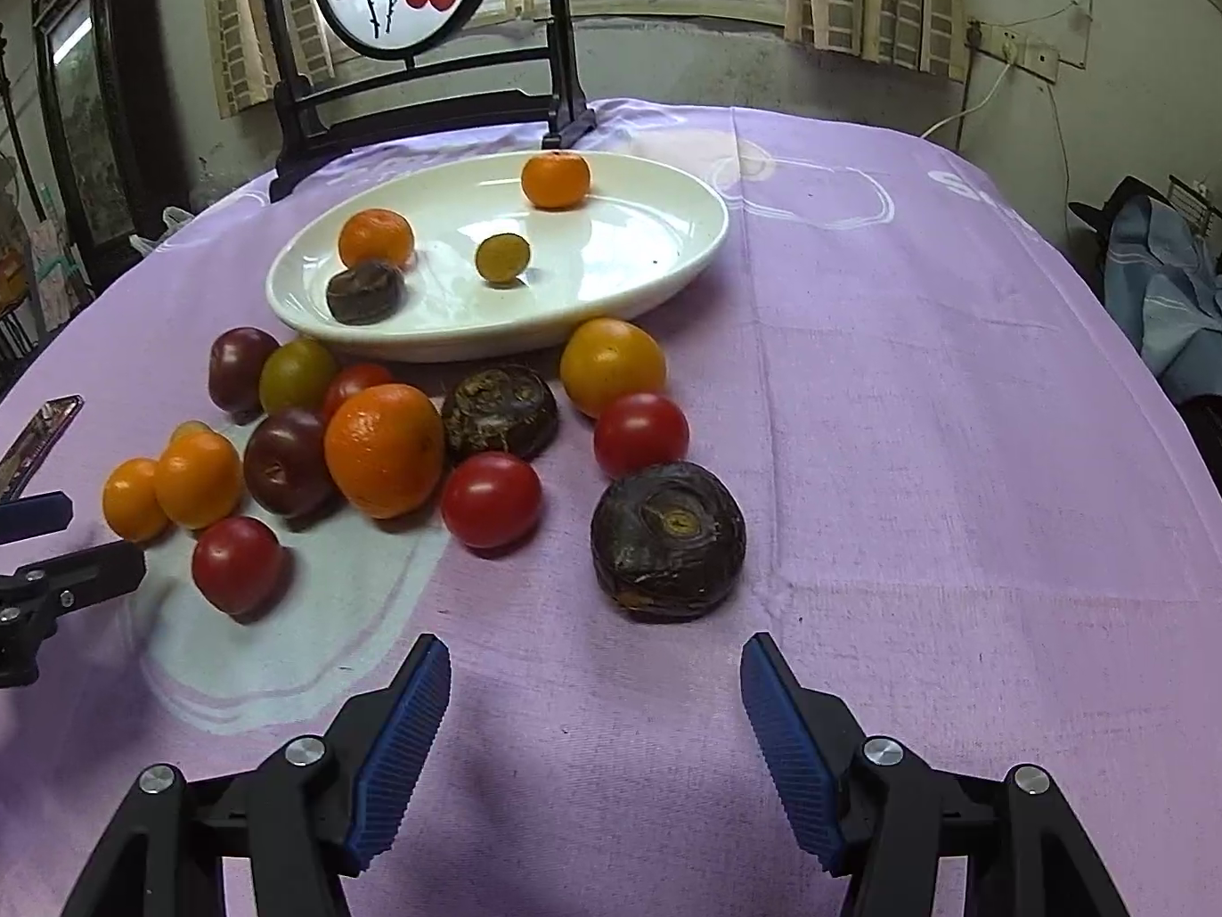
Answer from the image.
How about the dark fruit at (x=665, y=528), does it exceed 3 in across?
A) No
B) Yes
A) No
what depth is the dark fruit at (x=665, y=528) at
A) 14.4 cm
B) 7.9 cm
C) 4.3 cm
A) 14.4 cm
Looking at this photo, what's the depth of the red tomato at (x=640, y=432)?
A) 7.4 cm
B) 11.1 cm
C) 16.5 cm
C) 16.5 cm
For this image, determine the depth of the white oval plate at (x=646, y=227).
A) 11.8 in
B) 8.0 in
A) 11.8 in
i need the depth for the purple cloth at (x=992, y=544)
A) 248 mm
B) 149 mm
B) 149 mm
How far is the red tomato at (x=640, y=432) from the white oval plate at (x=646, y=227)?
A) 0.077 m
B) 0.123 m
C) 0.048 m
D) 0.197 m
D) 0.197 m
